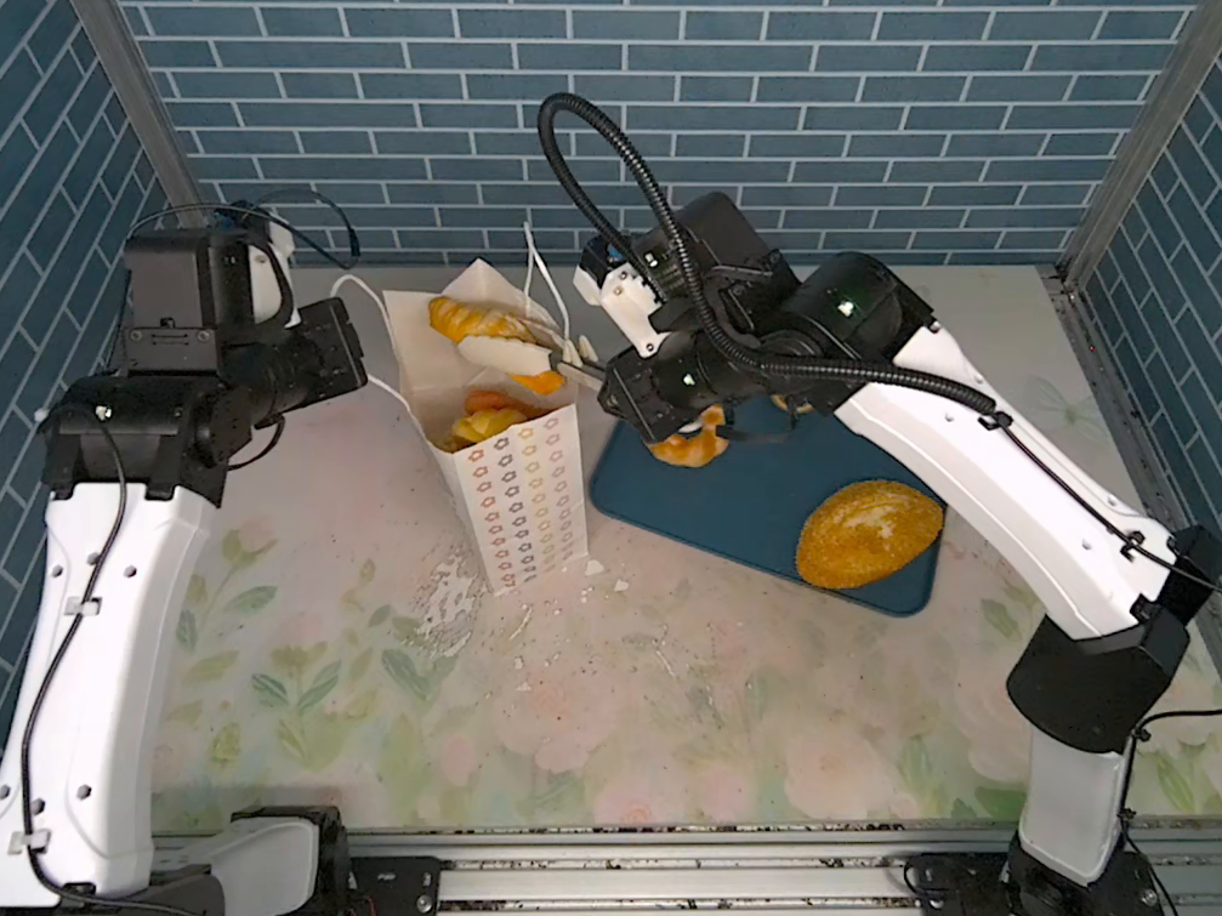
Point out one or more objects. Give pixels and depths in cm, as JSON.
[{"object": "large sesame bread loaf", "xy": [862, 533], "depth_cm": 92.1}]
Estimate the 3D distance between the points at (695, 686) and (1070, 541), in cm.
50.6
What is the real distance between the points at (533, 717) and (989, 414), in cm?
57.0
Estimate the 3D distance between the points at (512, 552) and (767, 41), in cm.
62.7
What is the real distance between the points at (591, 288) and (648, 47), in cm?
48.0
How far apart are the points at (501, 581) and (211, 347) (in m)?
0.490
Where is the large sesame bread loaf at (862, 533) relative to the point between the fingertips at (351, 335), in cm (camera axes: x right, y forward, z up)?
46.8, 19.9, -20.1
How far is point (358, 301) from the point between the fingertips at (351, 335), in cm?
4.7
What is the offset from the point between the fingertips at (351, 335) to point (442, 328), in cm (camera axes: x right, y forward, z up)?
5.6, 8.9, 0.8
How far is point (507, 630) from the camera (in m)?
0.912
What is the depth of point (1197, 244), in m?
1.033
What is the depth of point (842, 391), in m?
0.485
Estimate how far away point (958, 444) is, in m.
0.471
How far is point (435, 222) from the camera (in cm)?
124.1
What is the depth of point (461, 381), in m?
0.968
